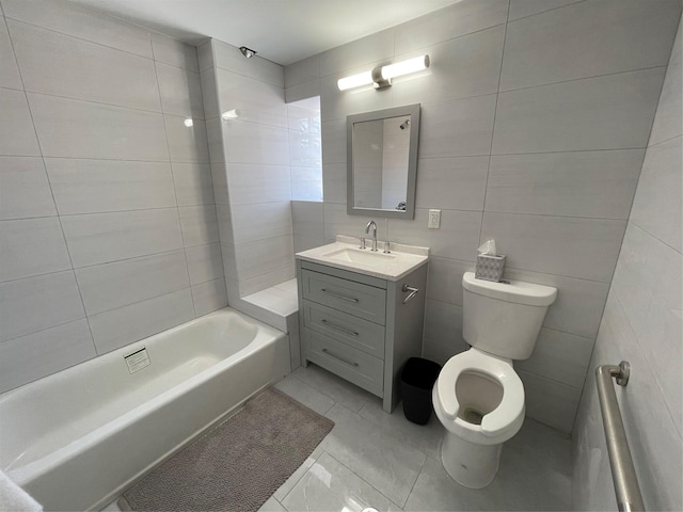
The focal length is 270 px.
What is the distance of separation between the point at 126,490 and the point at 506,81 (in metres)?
2.65

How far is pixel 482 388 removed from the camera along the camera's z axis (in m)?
1.45

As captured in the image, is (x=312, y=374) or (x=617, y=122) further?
(x=312, y=374)

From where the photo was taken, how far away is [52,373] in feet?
5.10

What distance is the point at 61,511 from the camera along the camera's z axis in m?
1.09

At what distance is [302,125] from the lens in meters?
2.35

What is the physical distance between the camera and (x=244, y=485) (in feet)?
4.22

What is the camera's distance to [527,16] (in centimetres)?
124

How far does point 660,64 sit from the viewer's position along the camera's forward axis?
1040 millimetres

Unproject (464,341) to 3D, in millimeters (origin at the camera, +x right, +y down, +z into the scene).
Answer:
(788, 549, 1746)

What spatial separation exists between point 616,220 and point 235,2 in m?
2.09

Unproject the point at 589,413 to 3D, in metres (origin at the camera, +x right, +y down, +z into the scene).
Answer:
(1.11, 0.70, 1.22)

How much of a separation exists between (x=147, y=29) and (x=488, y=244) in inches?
92.5

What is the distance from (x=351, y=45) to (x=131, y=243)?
6.25 ft

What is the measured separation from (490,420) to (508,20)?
1.77 meters

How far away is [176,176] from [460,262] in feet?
6.42

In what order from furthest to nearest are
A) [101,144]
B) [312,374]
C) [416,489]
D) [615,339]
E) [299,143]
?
1. [299,143]
2. [312,374]
3. [101,144]
4. [416,489]
5. [615,339]

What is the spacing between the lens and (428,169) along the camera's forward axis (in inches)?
64.9

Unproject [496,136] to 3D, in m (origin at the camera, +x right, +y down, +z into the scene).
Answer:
(0.80, -0.62, 1.41)

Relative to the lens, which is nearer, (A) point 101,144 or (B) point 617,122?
(B) point 617,122

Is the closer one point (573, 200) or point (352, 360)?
point (573, 200)

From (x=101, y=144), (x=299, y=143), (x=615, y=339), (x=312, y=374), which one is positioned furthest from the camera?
(x=299, y=143)

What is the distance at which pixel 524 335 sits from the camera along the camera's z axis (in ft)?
4.46
